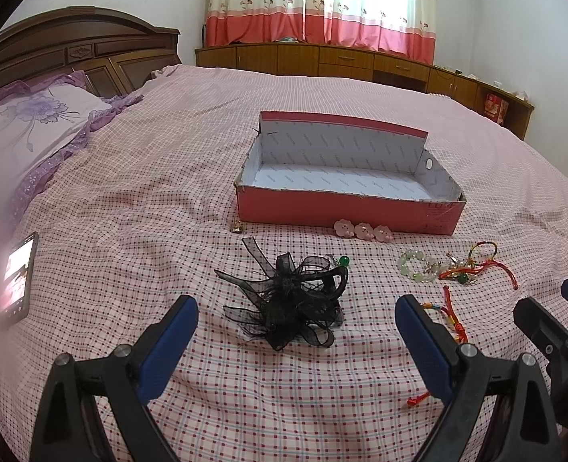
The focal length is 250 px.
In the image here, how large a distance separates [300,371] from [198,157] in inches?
14.13

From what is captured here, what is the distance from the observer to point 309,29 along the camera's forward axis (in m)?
1.79

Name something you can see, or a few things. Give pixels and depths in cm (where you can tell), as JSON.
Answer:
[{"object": "open pink box", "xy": [346, 212], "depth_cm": 25.3}, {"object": "purple pillow", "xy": [29, 132]}, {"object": "black lace hair bow", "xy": [290, 301]}, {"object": "small gold charm", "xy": [236, 226], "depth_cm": 26.8}, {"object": "lit phone", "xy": [17, 277]}, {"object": "pale green bead bracelet", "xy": [416, 266]}]

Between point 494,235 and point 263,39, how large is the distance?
2465 mm

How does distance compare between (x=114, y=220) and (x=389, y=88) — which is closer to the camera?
(x=114, y=220)

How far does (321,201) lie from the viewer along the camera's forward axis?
0.812 feet

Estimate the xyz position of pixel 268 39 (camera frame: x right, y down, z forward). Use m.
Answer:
(-0.165, -1.811, 1.829)

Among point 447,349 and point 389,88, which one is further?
point 389,88

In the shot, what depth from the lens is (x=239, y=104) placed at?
2.217 feet

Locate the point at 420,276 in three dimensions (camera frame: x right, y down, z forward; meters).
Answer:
(0.130, 0.044, 0.206)

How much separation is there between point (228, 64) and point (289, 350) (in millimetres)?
2385

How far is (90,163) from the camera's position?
14.70 inches

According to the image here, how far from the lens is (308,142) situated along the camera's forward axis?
371mm

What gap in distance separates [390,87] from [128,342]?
1.43 m

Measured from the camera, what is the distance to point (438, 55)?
182.3 cm

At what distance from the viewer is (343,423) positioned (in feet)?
0.37

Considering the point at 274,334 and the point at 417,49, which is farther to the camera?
the point at 417,49

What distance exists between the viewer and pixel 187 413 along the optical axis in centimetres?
11.6
